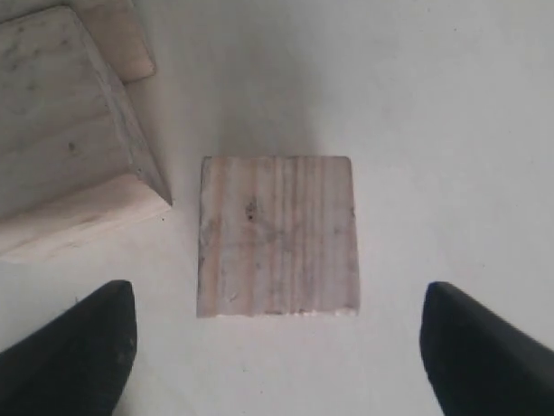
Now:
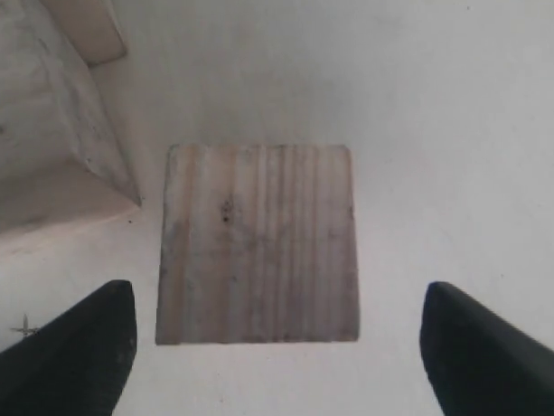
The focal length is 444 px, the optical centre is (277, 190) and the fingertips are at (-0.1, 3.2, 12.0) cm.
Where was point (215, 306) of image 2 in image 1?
[244, 286]
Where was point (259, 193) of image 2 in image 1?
[277, 195]
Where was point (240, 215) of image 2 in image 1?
[262, 214]
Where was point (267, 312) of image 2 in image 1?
[285, 292]
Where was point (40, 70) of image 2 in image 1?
[99, 98]
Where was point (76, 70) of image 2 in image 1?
[118, 91]
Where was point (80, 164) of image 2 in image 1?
[134, 174]
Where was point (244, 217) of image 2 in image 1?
[265, 215]
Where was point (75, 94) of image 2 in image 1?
[122, 113]
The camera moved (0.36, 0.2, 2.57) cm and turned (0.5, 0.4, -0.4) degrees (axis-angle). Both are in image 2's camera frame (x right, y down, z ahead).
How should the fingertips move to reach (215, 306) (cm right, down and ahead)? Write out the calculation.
In image 1: (244, 286)
Lens distortion: small
Corrected for the turn = (244, 286) rotated by (-0.5, -0.4, 0.4) degrees = (240, 290)
Shift in x = 240 - 215 = 25 px
Pixels from centre = 240 - 277 = -37 px
Depth = (focal length · move right - pixels from centre · move ahead) / shift = (444 · 0.36 - (-37) · 2.57) / 25 = (159.84 - (-95.09)) / 25 = 254.93 / 25 = 10.2 cm
Right of the camera = (x - centre x) · depth / focal length = (215 - 277) · 10.2 / 444 = -1.4 cm
Down from the camera = (y - centre y) · depth / focal length = (306 - 190) · 10.2 / 444 = 2.7 cm
Offset = (right, down, depth) - fingertips = (-1.4, 2.7, 10.2) - (-0.1, 3.2, 12.0) = (-1.3, -0.5, -1.8) cm
Would closing now pinch that exact spot? maybe
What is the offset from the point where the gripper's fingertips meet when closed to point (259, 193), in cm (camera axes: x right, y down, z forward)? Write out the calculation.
In image 1: (277, 195)
Lens distortion: small
Corrected for the turn = (277, 195) rotated by (-0.5, -0.4, 0.4) degrees = (274, 199)
Shift in x = 274 - 259 = 15 px
Pixels from centre = 274 - 277 = -3 px
Depth = (focal length · move right - pixels from centre · move ahead) / shift = (444 · 0.36 - (-3) · 2.57) / 15 = (159.84 - (-7.71)) / 15 = 167.55 / 15 = 11.2 cm
Right of the camera = (x - centre x) · depth / focal length = (259 - 277) · 11.2 / 444 = -0.5 cm
Down from the camera = (y - centre y) · depth / focal length = (193 - 190) · 11.2 / 444 = 0.1 cm
Offset = (right, down, depth) - fingertips = (-0.5, 0.1, 11.2) - (-0.1, 3.2, 12.0) = (-0.4, -3.1, -0.8) cm
Would closing now pinch that exact spot? no
